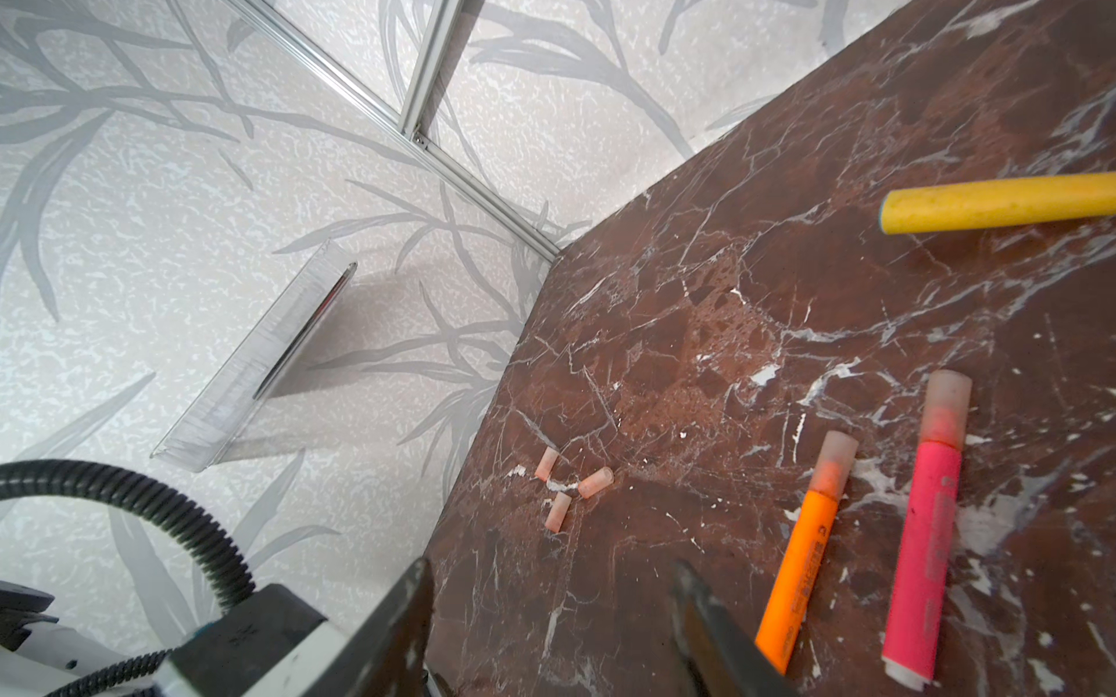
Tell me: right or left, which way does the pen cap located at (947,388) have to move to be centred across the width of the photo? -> left
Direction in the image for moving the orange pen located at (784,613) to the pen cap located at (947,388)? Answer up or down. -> up
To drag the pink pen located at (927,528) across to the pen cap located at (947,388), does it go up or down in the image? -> up
